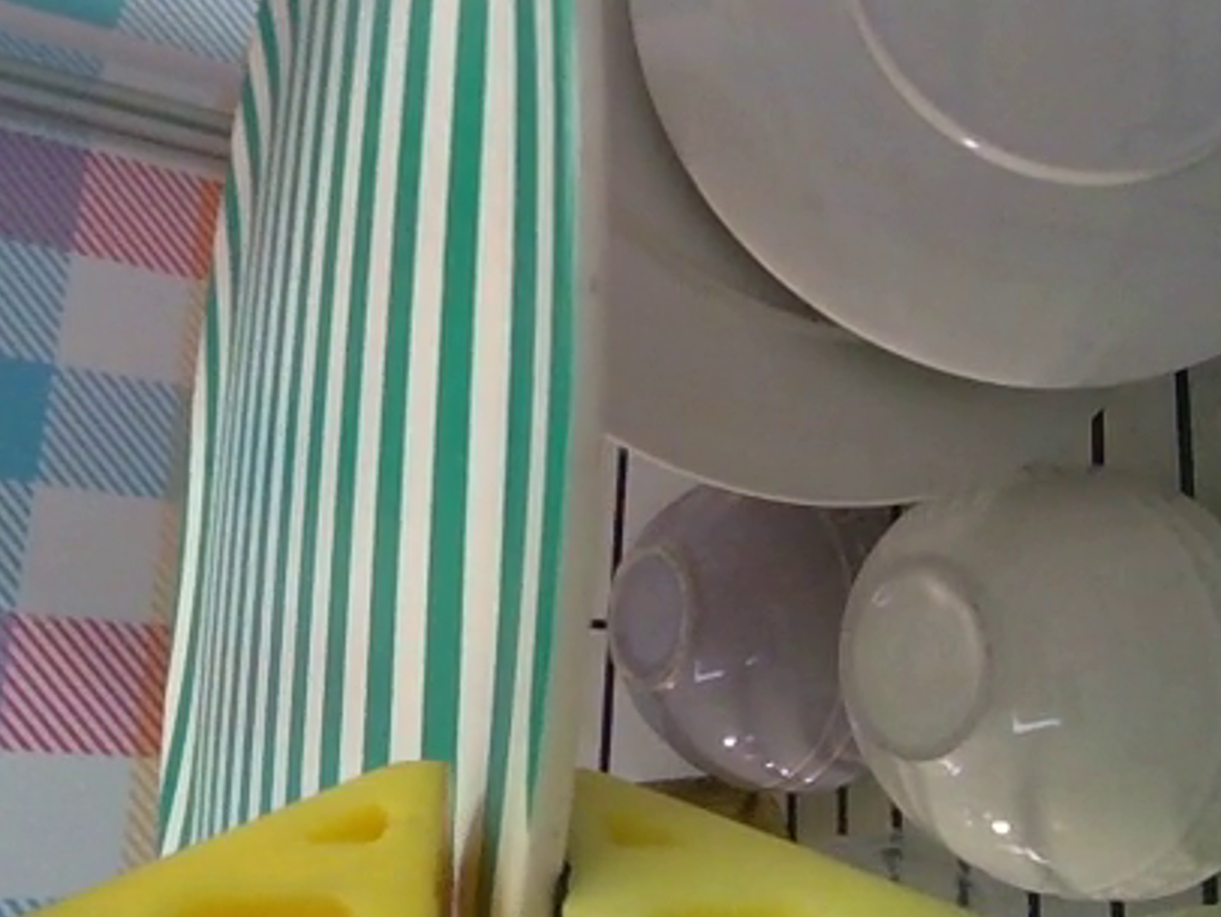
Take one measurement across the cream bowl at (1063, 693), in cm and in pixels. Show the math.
True size ≈ 10.2 cm
Opposite edges: (1067, 470), (1067, 897)
Apparent size = 897 - 470 = 427 px
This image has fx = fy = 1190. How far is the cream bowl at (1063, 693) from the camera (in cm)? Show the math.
Depth = focal length · true size / apparent size = 1190 · 10.2 / 427 = 28.4 cm
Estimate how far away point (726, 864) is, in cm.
7.2
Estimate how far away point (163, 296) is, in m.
0.887
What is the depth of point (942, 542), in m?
0.298
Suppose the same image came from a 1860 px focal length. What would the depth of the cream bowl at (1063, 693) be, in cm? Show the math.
Depth = focal length · true size / apparent size = 1860 · 10.2 / 427 = 44.4 cm
